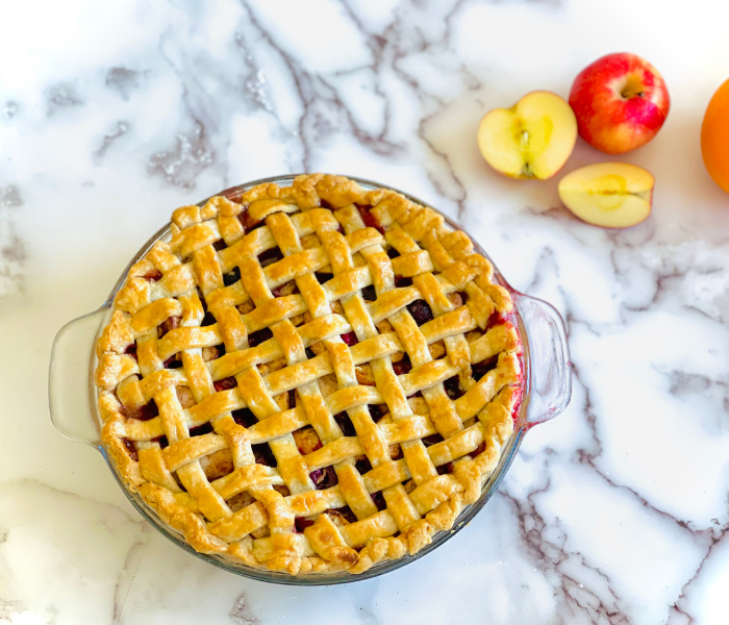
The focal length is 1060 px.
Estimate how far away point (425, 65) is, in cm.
72.1
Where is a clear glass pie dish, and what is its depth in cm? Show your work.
Pixel: (532, 404)
Endpoints: (53, 408), (570, 392)
Apparent size = sqrt((570 - 53)^2 + (408 - 392)^2) = 517 px
Physical size ≈ 29.9 cm
Distance from the camera = focal length * physical size / apparent size = 1060 * 29.9 / 517 = 61.3 cm
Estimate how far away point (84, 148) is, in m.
0.702
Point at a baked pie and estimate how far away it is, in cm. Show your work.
Pixel: (307, 374)
Endpoints: (98, 396), (520, 355)
Apparent size = sqrt((520 - 98)^2 + (396 - 355)^2) = 424 px
Physical size ≈ 22.9 cm
Distance from the camera = focal length * physical size / apparent size = 1060 * 22.9 / 424 = 57.2 cm
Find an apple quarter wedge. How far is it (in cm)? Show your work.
Pixel: (608, 194)
Endpoints: (558, 191), (652, 196)
Apparent size = sqrt((652 - 558)^2 + (196 - 191)^2) = 94 px
Physical size ≈ 6.0 cm
Distance from the camera = focal length * physical size / apparent size = 1060 * 6.0 / 94 = 67.7 cm
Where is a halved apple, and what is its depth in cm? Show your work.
Pixel: (529, 136)
Endpoints: (481, 153), (576, 120)
Apparent size = sqrt((576 - 481)^2 + (153 - 120)^2) = 101 px
Physical size ≈ 6.5 cm
Distance from the camera = focal length * physical size / apparent size = 1060 * 6.5 / 101 = 68.2 cm
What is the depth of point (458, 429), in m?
0.566
